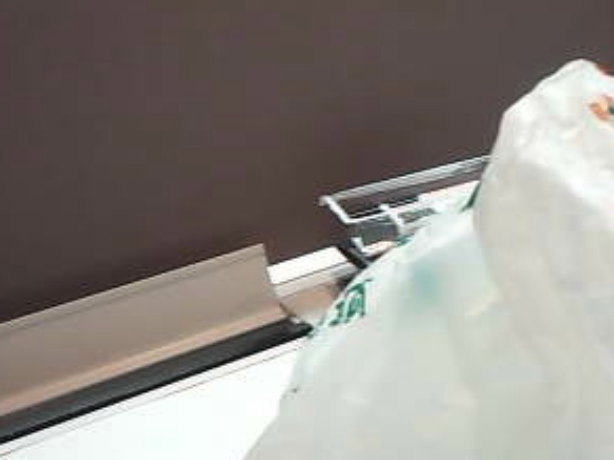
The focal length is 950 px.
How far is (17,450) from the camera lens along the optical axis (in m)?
0.655

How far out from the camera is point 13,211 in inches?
29.81

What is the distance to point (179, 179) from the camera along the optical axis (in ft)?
2.617

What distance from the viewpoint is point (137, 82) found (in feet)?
2.527

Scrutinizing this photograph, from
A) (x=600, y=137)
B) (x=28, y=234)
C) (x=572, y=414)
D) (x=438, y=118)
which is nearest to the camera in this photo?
(x=600, y=137)

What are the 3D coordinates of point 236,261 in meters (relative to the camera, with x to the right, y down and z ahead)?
(-0.057, 0.026, 0.794)

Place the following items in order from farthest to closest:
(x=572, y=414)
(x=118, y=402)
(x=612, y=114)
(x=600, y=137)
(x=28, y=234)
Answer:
(x=28, y=234), (x=118, y=402), (x=572, y=414), (x=612, y=114), (x=600, y=137)

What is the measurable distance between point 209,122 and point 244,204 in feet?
0.252

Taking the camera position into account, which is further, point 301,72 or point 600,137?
point 301,72

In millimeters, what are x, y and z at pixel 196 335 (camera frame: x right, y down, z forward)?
(-88, 85, 783)

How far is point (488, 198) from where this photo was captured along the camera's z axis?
0.253 m

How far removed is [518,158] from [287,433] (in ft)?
0.412

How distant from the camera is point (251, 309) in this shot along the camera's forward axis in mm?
800

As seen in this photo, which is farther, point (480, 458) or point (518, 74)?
point (518, 74)

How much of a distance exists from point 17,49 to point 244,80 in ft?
0.576

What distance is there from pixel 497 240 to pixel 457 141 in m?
0.647

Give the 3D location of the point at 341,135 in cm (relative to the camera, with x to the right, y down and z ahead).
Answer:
(3.1, -8.4, 84.1)

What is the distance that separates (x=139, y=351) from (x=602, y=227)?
0.612 m

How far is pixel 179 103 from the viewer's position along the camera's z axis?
78.5 cm

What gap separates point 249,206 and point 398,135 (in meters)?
0.152

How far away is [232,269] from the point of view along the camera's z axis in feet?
2.604

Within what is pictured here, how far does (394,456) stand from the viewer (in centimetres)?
30.8

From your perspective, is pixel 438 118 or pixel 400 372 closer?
pixel 400 372
